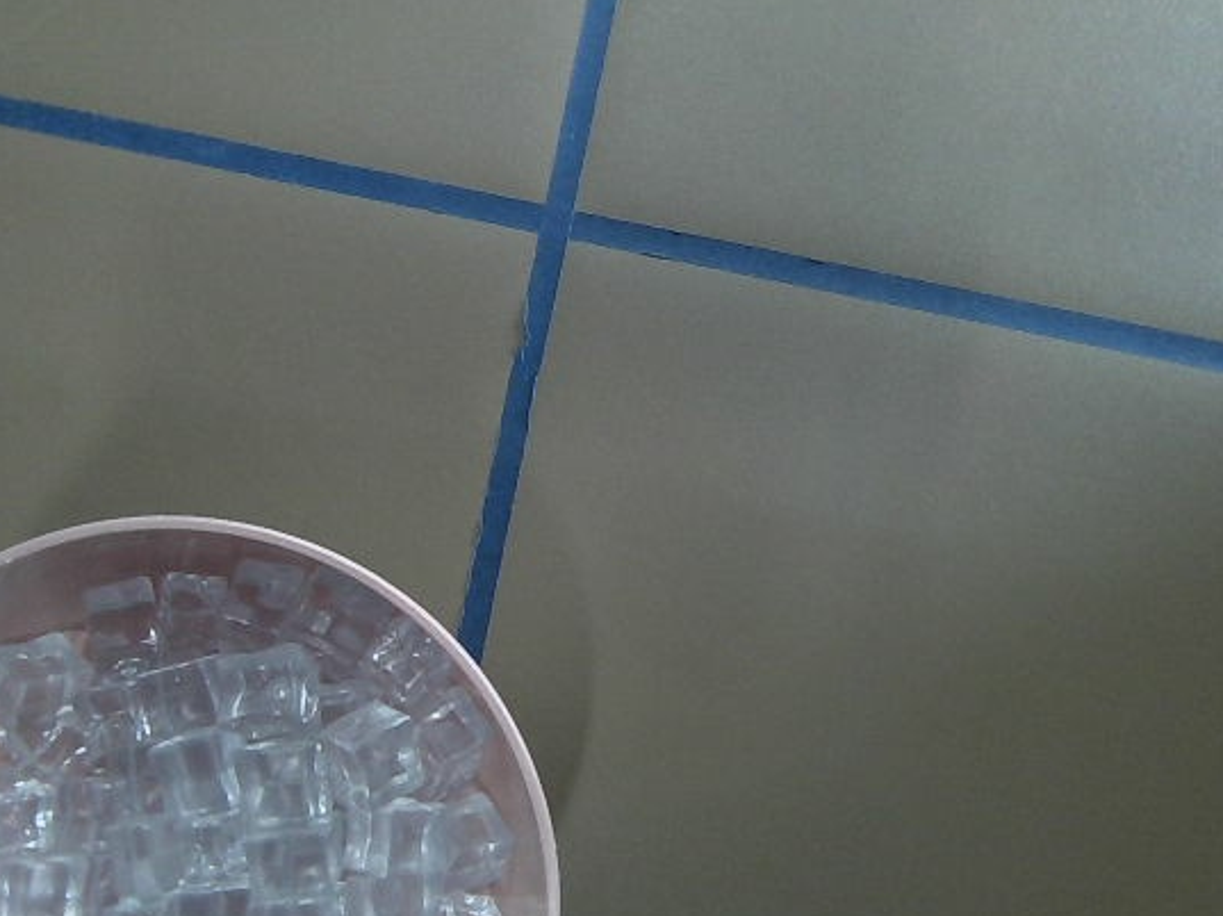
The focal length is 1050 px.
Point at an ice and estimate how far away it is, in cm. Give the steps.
Pixel: (121, 609)
Edge pixels: (117, 581), (125, 672)
Size in the image = √((125 − 117)² + (672 − 581)²) = 91 px
Actual size ≈ 2.7 cm
Depth = focal length × actual size / size in the image = 1050 × 2.7 / 91 = 31.2 cm
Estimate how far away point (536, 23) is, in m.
0.36
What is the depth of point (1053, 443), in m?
0.37
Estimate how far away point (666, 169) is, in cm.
36.5
